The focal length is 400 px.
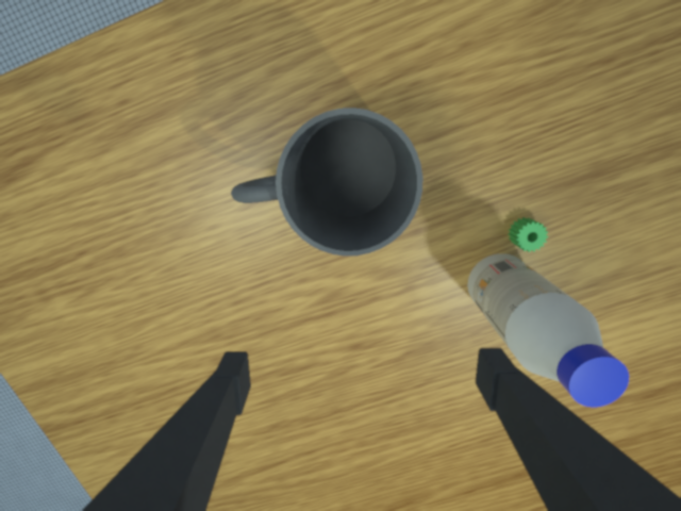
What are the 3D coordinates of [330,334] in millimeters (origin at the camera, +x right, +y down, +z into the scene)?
(-9, 71, 354)

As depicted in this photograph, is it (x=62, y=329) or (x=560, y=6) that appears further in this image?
(x=62, y=329)

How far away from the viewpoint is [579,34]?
0.920ft

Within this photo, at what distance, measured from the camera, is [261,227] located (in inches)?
12.80

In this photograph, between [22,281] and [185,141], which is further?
[22,281]

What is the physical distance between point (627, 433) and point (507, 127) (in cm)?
32.0

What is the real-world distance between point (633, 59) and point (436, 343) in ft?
0.861

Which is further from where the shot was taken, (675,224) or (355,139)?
(675,224)

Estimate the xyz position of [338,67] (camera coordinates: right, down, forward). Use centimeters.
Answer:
(-0.1, -13.7, 28.9)

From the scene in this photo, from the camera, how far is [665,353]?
1.168ft

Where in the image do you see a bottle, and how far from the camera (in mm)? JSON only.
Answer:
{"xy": [547, 329], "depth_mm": 228}

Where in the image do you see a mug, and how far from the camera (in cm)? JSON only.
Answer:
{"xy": [344, 182], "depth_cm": 30.9}

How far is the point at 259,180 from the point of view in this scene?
0.279 meters

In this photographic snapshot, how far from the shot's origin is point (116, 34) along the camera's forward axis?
11.17 inches

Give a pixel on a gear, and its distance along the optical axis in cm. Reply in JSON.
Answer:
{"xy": [532, 237], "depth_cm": 31.4}

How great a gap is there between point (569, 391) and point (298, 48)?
10.91 inches

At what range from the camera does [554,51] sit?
0.284 meters

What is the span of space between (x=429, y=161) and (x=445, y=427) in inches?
9.96

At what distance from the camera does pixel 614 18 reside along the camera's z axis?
277mm

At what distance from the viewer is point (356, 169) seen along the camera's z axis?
30.6cm
